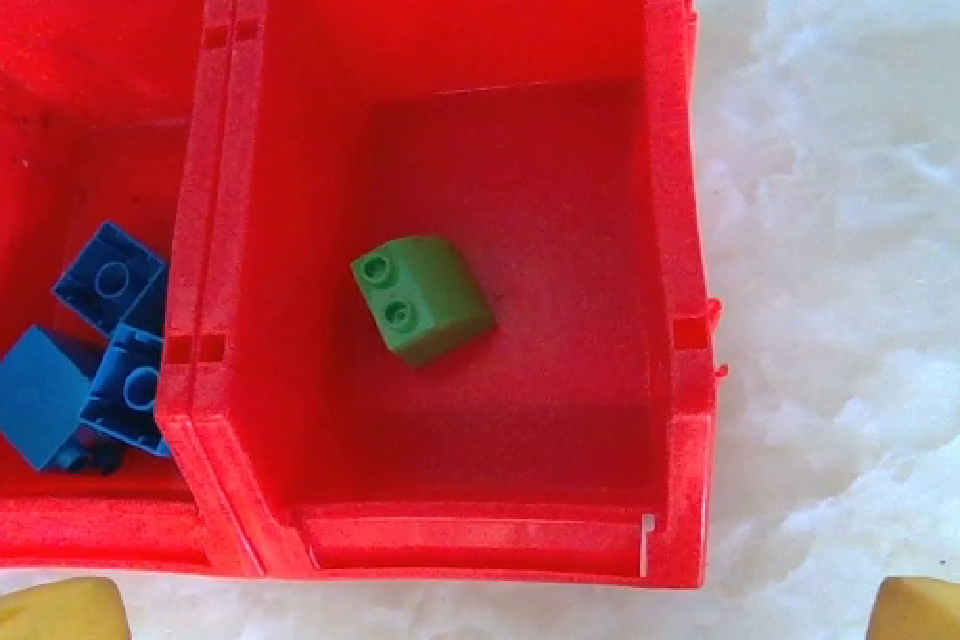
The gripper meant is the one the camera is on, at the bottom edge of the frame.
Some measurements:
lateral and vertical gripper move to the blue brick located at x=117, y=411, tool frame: left 11.5 cm / down 4.8 cm
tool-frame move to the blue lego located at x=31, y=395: left 14.8 cm / down 5.0 cm / forward 13.8 cm
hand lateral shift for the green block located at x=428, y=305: left 2.0 cm
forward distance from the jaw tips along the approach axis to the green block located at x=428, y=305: 13.8 cm
